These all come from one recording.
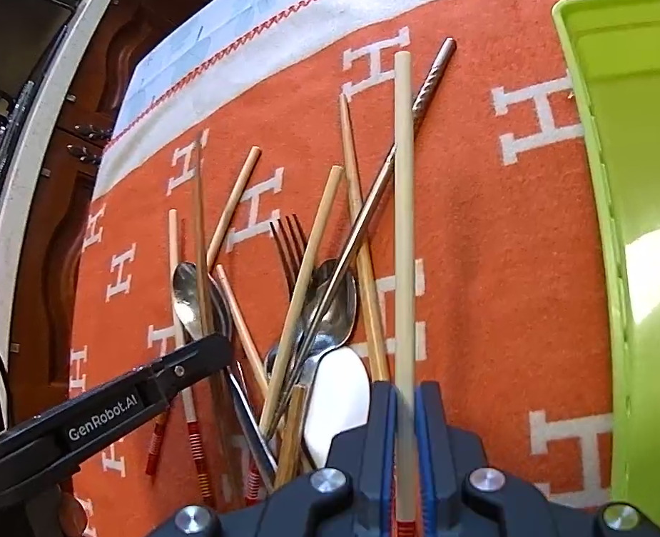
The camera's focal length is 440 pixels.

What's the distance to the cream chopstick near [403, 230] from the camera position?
roughly 5.2 inches

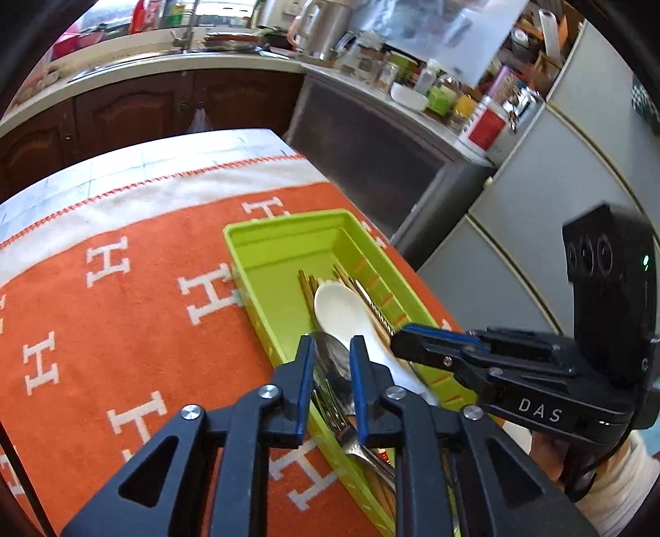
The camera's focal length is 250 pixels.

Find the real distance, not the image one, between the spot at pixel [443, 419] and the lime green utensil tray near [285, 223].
roughly 6.8 inches

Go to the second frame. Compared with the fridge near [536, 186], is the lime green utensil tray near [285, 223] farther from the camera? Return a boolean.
false

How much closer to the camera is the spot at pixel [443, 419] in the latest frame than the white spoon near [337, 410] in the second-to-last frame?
4.3 inches

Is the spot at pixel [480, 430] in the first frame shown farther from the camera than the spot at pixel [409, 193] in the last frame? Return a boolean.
false

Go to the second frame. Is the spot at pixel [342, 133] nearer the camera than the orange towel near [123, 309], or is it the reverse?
the orange towel near [123, 309]

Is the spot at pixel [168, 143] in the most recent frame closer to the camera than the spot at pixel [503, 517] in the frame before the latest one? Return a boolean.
false

